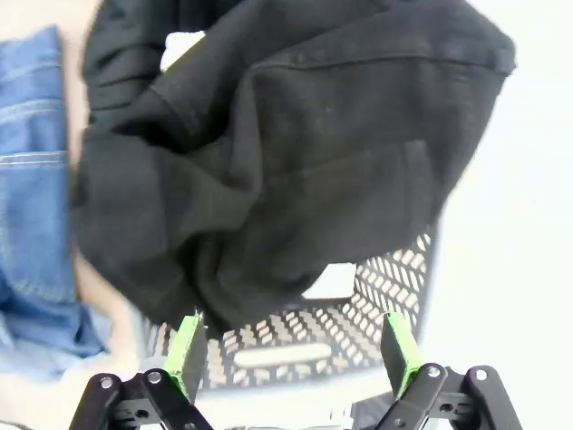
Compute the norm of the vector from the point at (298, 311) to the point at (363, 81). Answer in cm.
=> 24cm
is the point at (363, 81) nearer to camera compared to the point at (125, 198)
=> no
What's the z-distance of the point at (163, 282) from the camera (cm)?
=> 17cm
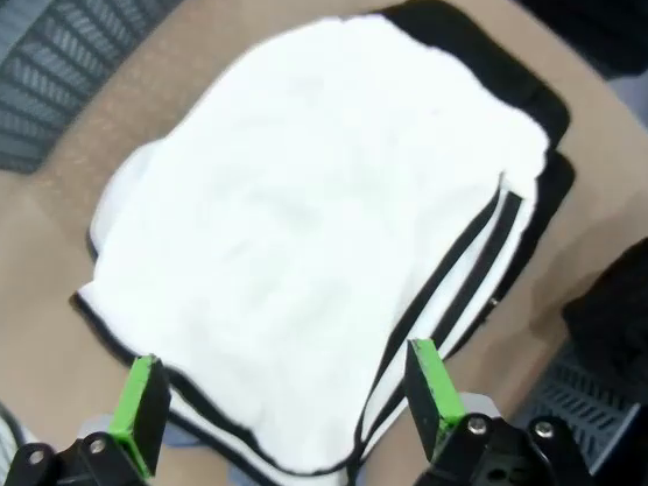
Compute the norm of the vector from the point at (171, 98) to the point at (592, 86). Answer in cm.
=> 38cm
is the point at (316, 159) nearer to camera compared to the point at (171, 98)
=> yes
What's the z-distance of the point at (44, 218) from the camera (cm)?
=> 31cm
